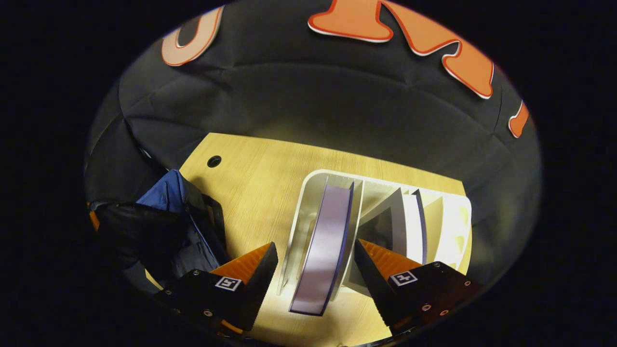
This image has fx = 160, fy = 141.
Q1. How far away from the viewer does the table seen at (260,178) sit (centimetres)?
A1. Around 40.9 cm.

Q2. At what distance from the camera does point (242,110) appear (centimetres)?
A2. Around 34.7 cm.

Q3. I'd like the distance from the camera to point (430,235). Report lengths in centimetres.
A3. Around 20.1 cm.

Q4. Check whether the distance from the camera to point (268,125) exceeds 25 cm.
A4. Yes.

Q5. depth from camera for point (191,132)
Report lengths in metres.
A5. Around 0.454 m.

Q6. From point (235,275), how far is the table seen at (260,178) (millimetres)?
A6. Around 350 mm.

